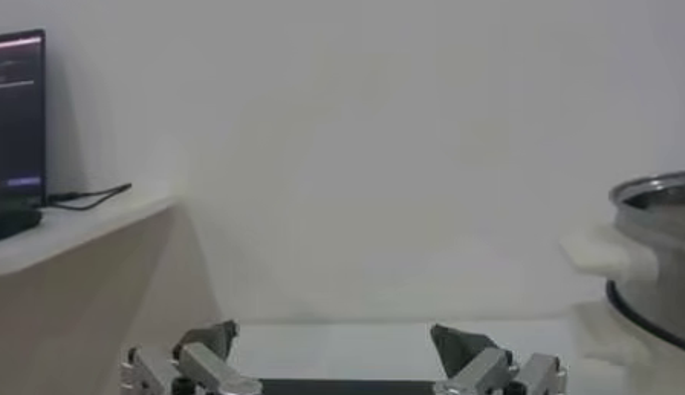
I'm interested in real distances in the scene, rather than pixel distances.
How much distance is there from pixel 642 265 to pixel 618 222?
0.046 m

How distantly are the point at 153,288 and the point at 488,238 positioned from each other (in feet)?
1.630

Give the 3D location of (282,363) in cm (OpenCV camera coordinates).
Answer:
(-7.6, 20.7, 62.0)

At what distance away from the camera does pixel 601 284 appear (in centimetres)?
67.1

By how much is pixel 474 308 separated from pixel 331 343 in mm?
204

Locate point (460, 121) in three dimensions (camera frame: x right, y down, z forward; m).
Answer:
(0.154, -0.098, 0.669)

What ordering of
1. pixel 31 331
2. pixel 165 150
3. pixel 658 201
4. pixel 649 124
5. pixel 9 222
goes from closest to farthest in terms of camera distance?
pixel 658 201 < pixel 9 222 < pixel 649 124 < pixel 165 150 < pixel 31 331

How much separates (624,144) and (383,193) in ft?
1.013

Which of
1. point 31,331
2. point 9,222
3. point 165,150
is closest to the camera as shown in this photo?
point 9,222

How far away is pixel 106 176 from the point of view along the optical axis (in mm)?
737

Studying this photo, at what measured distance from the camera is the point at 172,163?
723mm

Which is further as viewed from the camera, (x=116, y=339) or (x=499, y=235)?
(x=116, y=339)

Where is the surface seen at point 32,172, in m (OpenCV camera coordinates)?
(-0.441, -0.036, 0.690)

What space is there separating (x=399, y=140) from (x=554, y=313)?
0.311 m

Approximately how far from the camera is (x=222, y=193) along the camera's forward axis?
72.0 centimetres

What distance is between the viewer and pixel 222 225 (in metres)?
0.727

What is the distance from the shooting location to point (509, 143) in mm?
666

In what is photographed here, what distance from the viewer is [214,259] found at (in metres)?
0.736

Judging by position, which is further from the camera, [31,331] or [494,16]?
[31,331]

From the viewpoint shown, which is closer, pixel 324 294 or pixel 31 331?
pixel 324 294

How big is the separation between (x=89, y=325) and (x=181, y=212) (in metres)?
0.249

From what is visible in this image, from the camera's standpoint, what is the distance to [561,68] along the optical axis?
64.7 cm

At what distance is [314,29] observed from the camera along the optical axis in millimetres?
674
